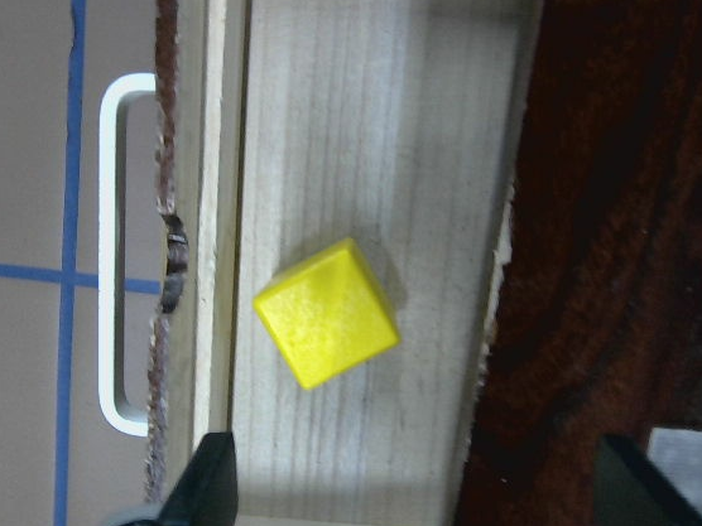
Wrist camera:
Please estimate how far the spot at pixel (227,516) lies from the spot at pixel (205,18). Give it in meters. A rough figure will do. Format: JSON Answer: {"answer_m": 0.19}
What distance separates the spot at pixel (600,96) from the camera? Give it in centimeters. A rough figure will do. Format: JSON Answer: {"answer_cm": 20}
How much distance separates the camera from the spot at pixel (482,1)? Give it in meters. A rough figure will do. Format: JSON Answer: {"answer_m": 0.28}
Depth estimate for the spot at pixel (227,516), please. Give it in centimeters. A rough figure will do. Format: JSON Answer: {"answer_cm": 13}
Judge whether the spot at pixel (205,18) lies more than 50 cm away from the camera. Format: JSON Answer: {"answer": false}
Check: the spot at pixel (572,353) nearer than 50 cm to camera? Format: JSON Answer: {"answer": true}
